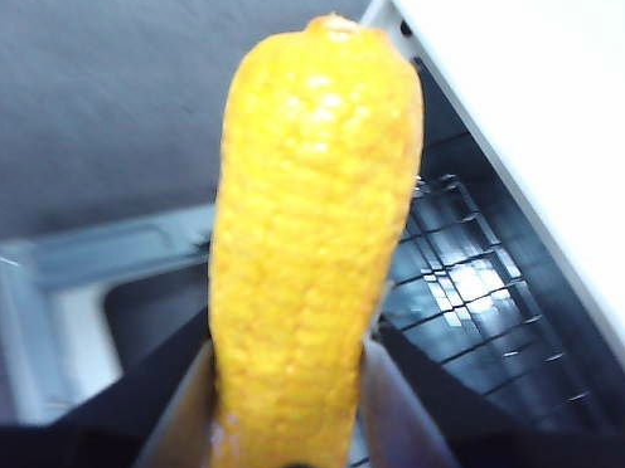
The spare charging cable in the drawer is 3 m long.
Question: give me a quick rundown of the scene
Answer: The gripper is holding a yellow ear of corn, possibly a toy, up close to the camera. Behind it on the right is a dark metal wire rack next to a white panel. The left side is blurry, with a grey surface and a light-framed dark area.

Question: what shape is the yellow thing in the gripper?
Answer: long and rounded, like a cob

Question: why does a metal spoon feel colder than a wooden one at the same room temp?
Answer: Metal conducts heat away from your hand faster than wood does.

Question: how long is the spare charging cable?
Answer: 3 m

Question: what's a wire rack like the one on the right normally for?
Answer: holding things up off a surface

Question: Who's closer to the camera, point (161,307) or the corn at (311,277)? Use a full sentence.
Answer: Of point (161,307) and the corn at (311,277), the one in front from the camera's view is the corn at (311,277).

